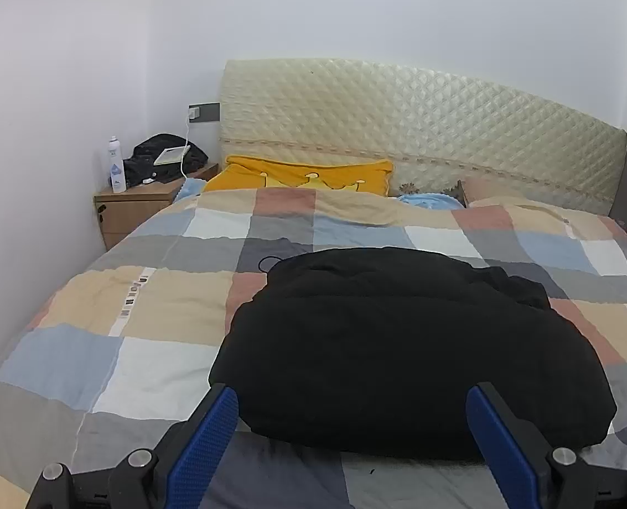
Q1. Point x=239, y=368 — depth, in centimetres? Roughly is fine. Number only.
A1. 33

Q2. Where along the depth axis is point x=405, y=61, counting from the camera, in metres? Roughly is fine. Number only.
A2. 1.16

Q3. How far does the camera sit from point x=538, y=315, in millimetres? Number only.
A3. 392

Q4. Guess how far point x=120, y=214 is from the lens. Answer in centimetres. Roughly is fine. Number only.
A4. 120

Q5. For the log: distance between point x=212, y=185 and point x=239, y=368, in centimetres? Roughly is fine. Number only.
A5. 88

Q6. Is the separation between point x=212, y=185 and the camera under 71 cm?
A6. No

